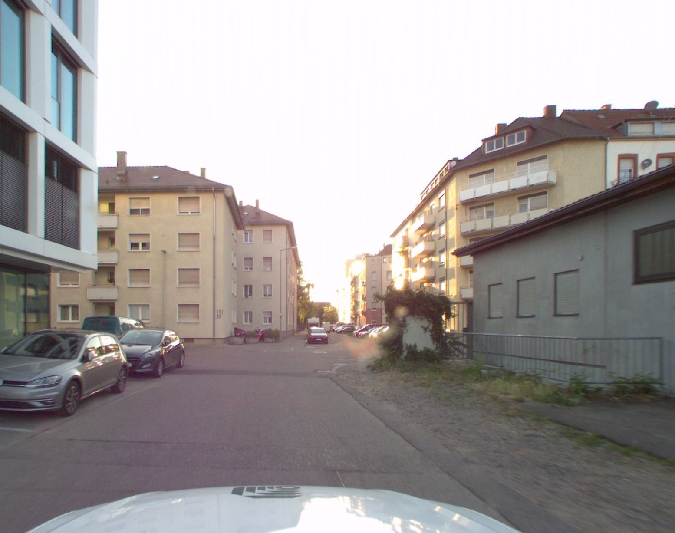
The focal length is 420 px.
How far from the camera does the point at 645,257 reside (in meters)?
9.36

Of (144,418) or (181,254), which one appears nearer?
(144,418)

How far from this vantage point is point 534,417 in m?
6.55

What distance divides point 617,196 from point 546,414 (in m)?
4.86

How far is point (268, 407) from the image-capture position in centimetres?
802

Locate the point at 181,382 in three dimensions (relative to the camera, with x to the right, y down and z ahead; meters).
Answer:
(-4.51, 3.23, 11.16)

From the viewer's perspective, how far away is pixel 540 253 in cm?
1211

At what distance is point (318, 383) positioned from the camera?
39.6 ft

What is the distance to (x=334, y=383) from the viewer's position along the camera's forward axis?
12127 millimetres

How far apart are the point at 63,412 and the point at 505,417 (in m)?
7.28

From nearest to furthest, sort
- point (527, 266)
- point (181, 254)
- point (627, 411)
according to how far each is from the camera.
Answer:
point (627, 411), point (527, 266), point (181, 254)

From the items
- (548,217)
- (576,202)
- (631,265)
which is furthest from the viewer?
(548,217)

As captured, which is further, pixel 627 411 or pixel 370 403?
pixel 370 403

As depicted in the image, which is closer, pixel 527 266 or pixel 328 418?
pixel 328 418

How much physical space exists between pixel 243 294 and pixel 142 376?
36.5 m

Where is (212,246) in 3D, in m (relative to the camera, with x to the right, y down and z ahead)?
(-9.89, -1.55, 31.86)

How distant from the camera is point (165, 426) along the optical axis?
6147 mm

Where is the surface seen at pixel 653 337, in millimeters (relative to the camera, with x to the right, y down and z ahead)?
(5440, 1324, 8545)

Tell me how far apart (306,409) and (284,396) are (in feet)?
5.05

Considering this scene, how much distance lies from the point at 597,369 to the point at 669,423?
13.3ft

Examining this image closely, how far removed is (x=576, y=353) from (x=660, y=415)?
13.0ft

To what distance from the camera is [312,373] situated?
47.0 ft

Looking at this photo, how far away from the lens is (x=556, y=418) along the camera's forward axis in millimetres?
6351
